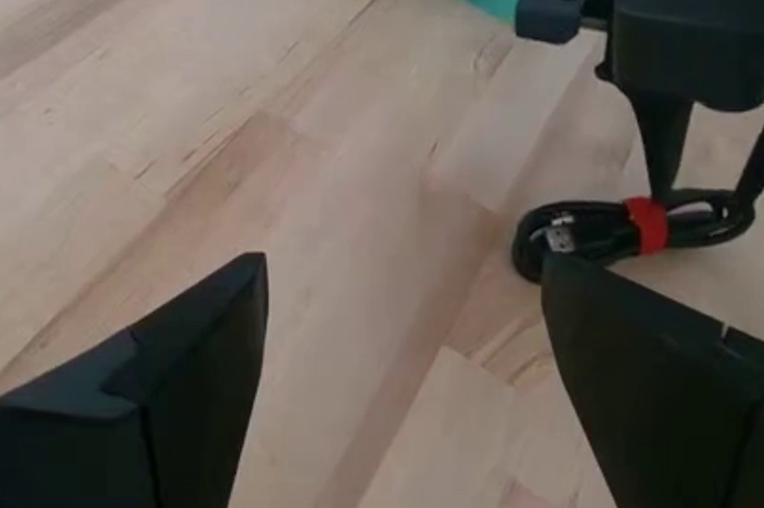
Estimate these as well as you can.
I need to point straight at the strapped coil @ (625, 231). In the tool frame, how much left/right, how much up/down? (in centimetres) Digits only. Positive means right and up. 12.1, -7.1
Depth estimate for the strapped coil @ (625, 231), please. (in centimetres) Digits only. 29.7
